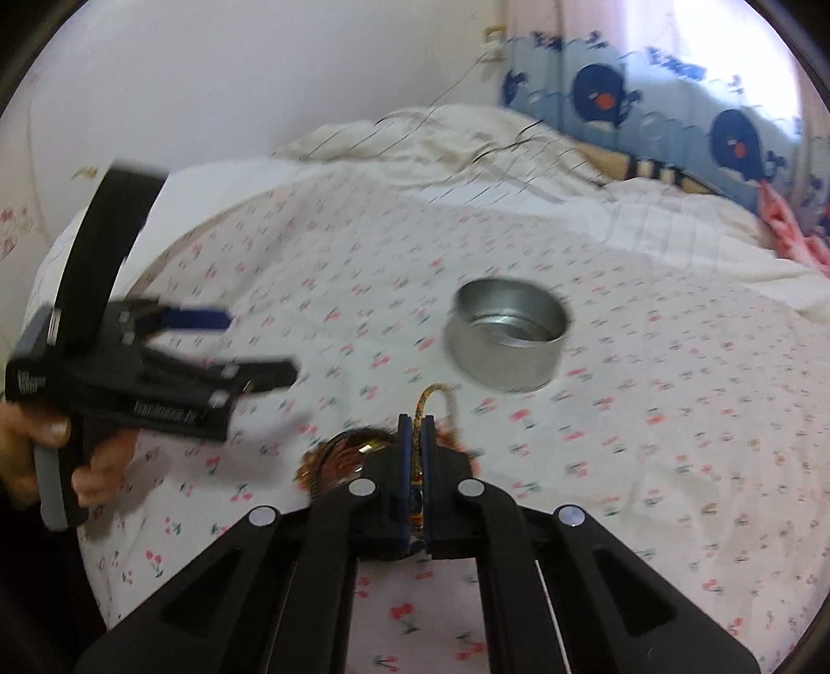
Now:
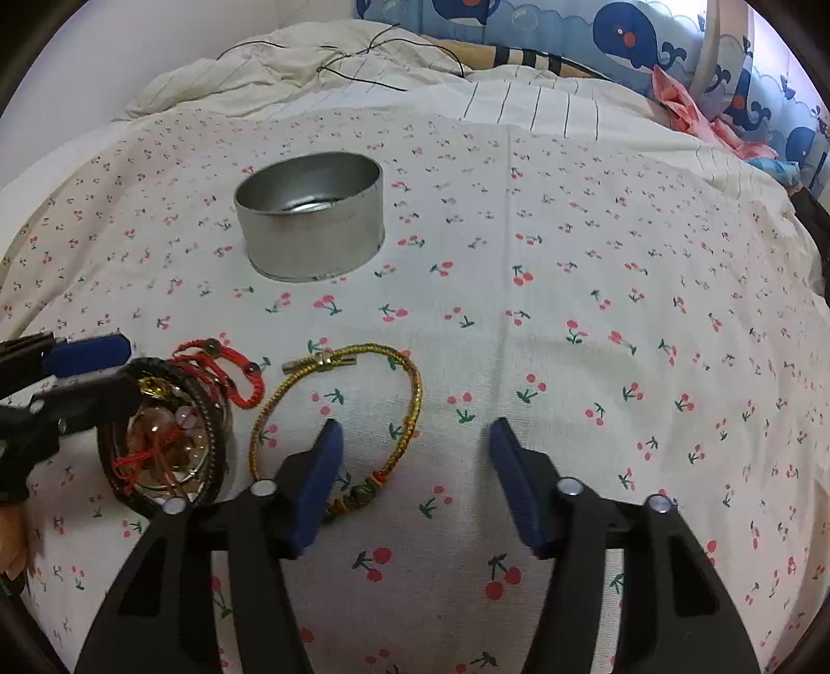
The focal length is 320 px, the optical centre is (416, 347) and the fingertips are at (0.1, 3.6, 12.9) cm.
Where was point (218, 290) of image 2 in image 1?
[427, 381]
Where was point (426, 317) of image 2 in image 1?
[591, 441]
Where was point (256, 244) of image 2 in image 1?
[466, 351]
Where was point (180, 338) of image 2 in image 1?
[391, 412]
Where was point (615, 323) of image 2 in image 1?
[710, 458]
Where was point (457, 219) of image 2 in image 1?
[611, 358]
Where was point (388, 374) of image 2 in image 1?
[567, 477]
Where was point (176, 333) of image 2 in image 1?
[384, 407]
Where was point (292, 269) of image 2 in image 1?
[494, 381]
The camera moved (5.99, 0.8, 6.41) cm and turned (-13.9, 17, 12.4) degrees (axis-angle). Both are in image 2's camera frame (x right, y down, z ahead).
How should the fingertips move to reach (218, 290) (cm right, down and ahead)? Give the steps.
Match in image 1: (427, 381)
Lens distortion: too large to triangulate
Depth ~ 17.2 cm
Right of the camera ~ -12.5 cm
Down from the camera ~ -3.6 cm
From the fingertips = (right, down, depth) - fingertips = (-12.5, -3.6, 17.2) - (0.1, 3.6, 12.9) = (-12.6, -7.2, 4.3) cm
Between the fingers? no
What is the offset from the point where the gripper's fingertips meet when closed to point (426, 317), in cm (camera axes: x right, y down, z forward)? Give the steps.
Match in image 1: (591, 441)
Lens distortion: too large to triangulate
Depth ~ 15.7 cm
Right of the camera = (x - centre x) * depth / focal length = (426 - 416) * 15.7 / 320 = 0.5 cm
Down from the camera = (y - centre y) * depth / focal length = (317 - 347) * 15.7 / 320 = -1.5 cm
From the fingertips = (right, down, depth) - fingertips = (0.5, -1.5, 15.7) - (0.1, 3.6, 12.9) = (0.4, -5.1, 2.8) cm
Between the fingers? no
